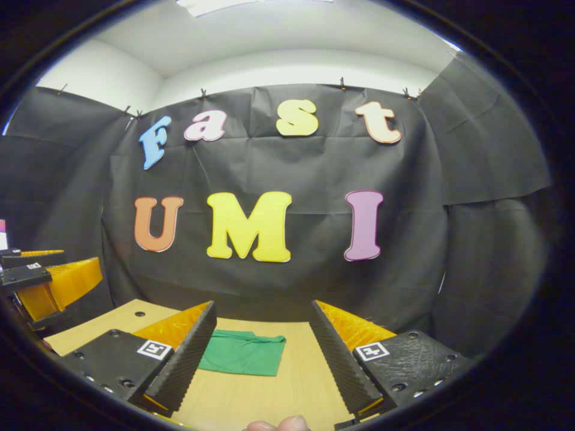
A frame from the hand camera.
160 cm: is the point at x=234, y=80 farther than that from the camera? no
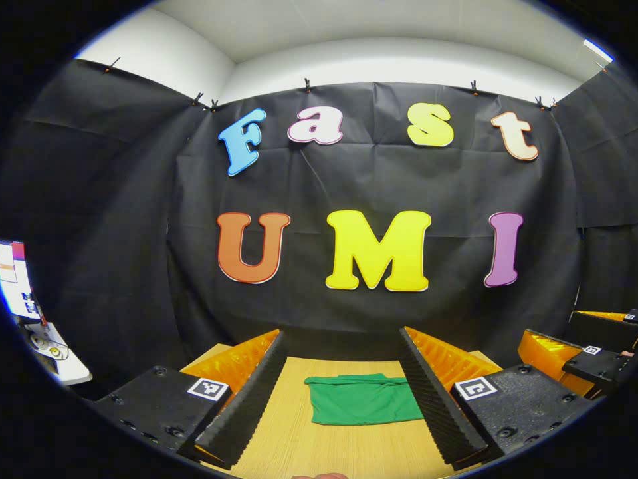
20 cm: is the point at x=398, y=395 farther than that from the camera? yes
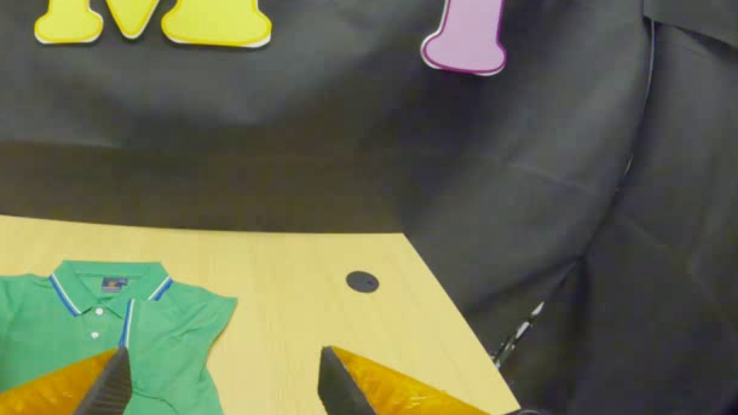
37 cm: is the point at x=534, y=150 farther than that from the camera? yes
